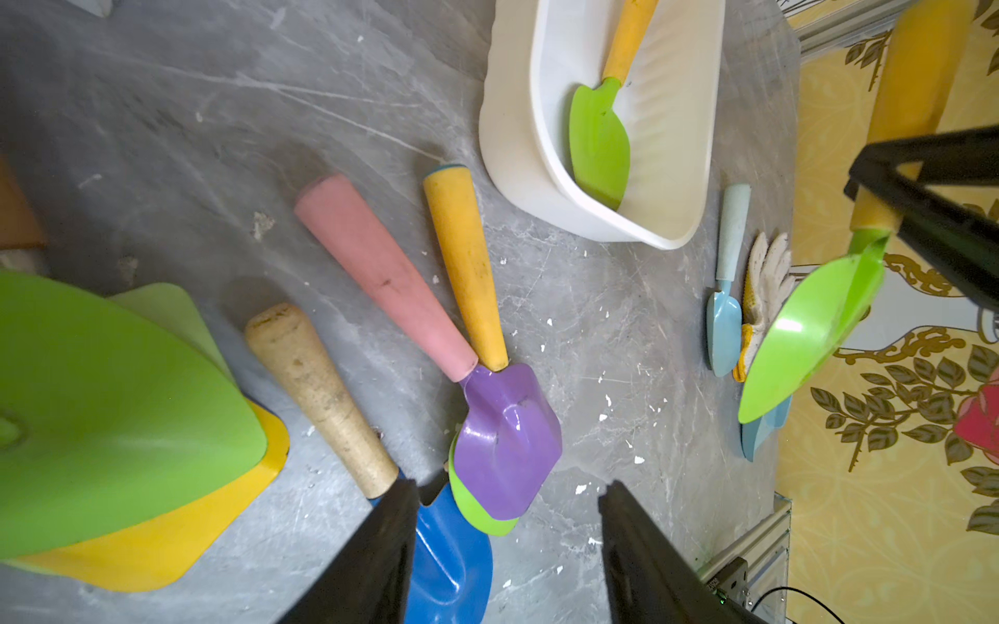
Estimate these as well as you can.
To center the pink handle seen at (334, 213) on the tool axis, the gripper moves 2.6 in left and 2.2 in up.
In the wrist camera view, aligning the jaws with the yellow handle seen at (449, 187) takes a move of 1.0 in left and 2.3 in up.
Measured against the claw, the blue shovel seen at (723, 306) lies right.
The camera is separated from the blue shovel seen at (723, 306) by 15.4 in.
